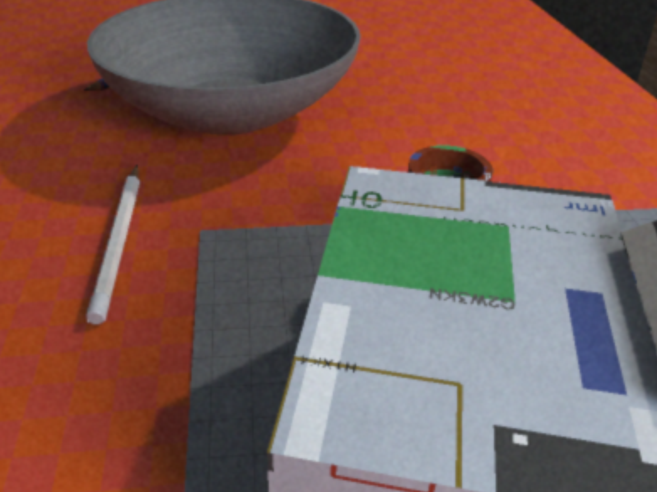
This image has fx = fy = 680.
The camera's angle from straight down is 52 degrees.
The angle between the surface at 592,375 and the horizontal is 0 degrees.
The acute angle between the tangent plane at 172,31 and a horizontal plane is 54 degrees.
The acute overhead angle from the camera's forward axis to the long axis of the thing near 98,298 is 7 degrees.
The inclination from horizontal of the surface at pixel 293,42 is 47 degrees.
